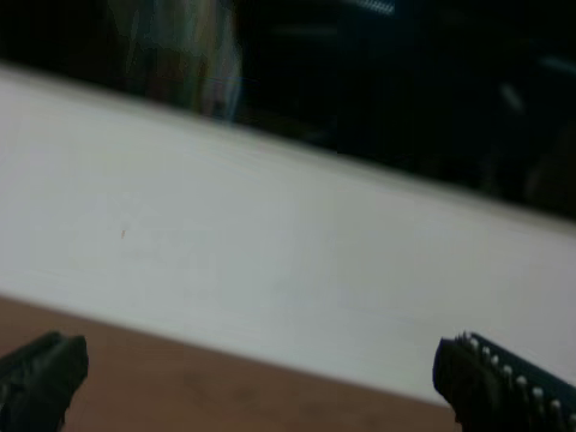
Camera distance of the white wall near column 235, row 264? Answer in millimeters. In this image, the depth of the white wall near column 235, row 264 is roughly 646mm.
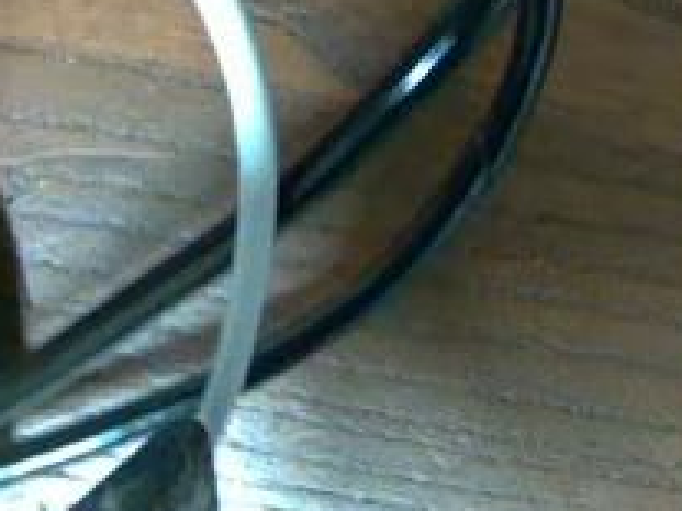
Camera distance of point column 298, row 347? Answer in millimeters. In this image, the depth of point column 298, row 347 is roughly 133mm.
